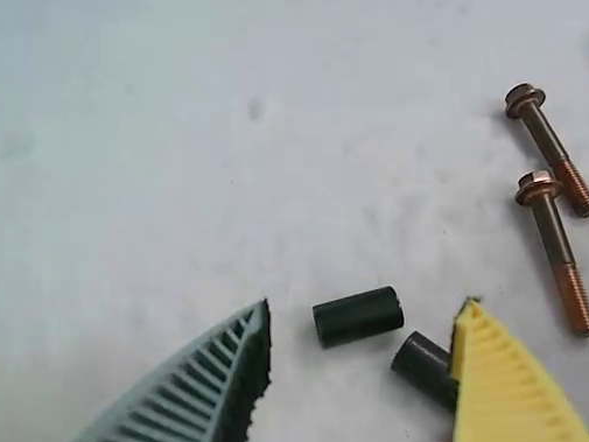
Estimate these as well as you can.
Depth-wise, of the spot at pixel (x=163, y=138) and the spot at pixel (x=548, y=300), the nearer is the spot at pixel (x=548, y=300).
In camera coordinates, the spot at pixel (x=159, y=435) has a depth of 8.6cm.
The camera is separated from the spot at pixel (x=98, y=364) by 21.8cm.
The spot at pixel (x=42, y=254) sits 24.8cm from the camera.
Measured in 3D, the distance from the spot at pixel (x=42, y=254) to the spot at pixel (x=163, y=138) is 8.3cm.
